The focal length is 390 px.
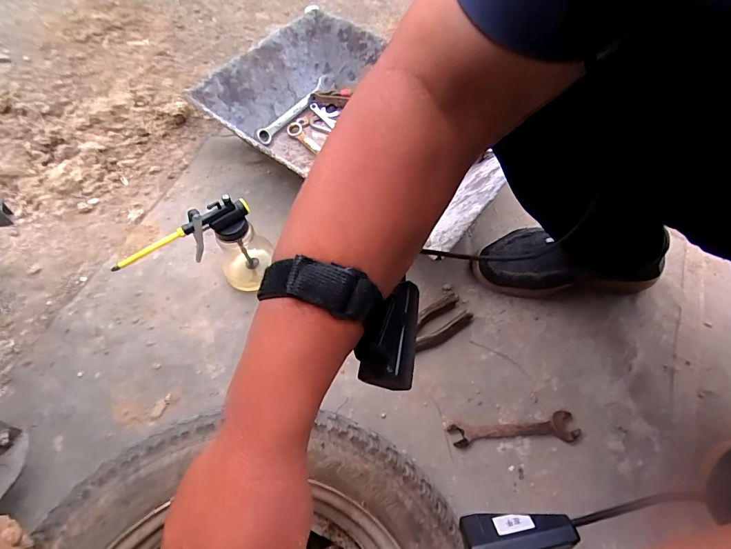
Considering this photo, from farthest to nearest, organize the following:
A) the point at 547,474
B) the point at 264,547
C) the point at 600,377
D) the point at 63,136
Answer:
the point at 63,136 > the point at 600,377 > the point at 547,474 > the point at 264,547

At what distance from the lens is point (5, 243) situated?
0.602 m

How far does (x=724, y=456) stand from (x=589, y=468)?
0.522ft

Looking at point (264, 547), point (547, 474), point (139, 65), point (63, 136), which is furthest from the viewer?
point (139, 65)

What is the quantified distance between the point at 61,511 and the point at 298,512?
0.269 metres

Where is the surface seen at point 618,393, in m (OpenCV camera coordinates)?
(0.342, 0.161, 0.533)

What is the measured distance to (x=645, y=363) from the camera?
0.551 metres

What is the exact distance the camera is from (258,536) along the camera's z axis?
201 mm

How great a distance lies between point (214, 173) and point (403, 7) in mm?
597

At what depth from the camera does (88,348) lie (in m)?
0.519

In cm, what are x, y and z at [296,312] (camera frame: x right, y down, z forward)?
(-3.6, 2.0, 20.4)

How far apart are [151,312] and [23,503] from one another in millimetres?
247

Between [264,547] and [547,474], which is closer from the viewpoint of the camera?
[264,547]

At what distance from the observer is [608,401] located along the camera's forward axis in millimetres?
526

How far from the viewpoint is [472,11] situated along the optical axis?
18.2 cm

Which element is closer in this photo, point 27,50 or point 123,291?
point 123,291

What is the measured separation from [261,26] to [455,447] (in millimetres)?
922

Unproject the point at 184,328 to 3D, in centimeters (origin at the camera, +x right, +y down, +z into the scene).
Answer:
(-25.1, 7.5, 54.7)

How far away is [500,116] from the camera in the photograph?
0.709ft

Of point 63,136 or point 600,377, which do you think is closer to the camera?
point 600,377

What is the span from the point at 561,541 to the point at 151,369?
0.479 m

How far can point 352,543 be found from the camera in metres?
0.397

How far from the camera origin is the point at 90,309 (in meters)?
0.542
